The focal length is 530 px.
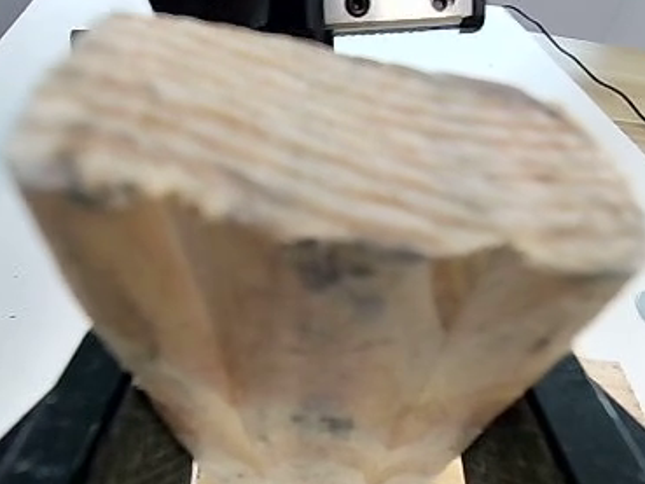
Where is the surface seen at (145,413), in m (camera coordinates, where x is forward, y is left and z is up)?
(0.062, 0.021, -0.021)

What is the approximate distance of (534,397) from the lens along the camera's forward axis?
0.062m

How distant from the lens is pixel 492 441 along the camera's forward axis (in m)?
0.068

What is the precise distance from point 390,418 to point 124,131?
0.141 ft

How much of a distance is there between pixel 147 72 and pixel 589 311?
51mm

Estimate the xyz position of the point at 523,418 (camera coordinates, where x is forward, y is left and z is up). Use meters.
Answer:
(0.062, -0.024, -0.021)

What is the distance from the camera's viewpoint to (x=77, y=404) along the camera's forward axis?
5.9cm

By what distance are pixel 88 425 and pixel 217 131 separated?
3.5 centimetres

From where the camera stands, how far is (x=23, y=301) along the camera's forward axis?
29.8 centimetres

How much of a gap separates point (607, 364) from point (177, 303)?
1.152 feet

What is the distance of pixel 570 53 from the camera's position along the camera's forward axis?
0.832m

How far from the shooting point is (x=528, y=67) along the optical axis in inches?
28.38

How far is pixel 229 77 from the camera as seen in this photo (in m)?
0.057

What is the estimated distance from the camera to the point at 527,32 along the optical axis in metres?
0.830

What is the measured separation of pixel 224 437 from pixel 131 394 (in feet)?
0.048

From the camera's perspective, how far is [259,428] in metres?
0.065

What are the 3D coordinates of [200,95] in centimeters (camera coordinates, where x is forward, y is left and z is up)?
(5.5, 1.2, 1.5)
